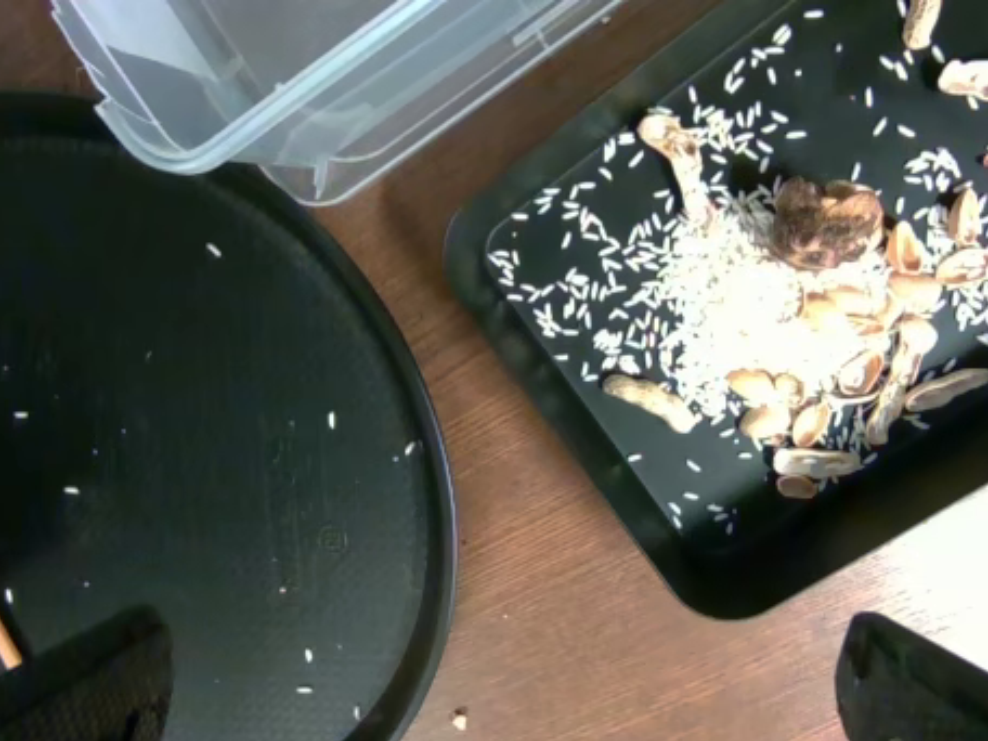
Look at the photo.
### What is the fingertip distance to the black tray near column 27, row 291? A rough figure will do.
31 cm

